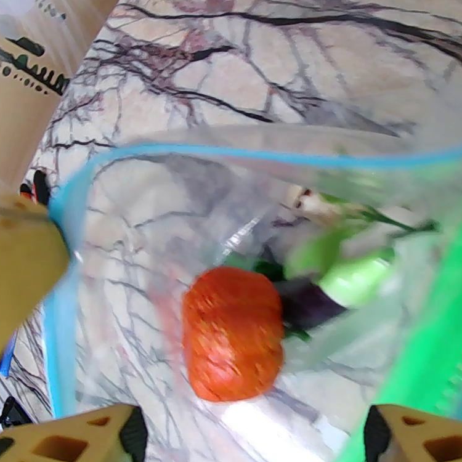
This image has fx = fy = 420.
A graduated filter darkens the photo progressively toward its top edge. Which of the light-blue zipper located at <272, 157> or the orange-red tomato located at <231, 342> gets darkened more?
the light-blue zipper
To bring the camera into contact with one of the orange-red tomato located at <231, 342> or the light-blue zipper located at <272, 157>, which needs more travel?
the light-blue zipper
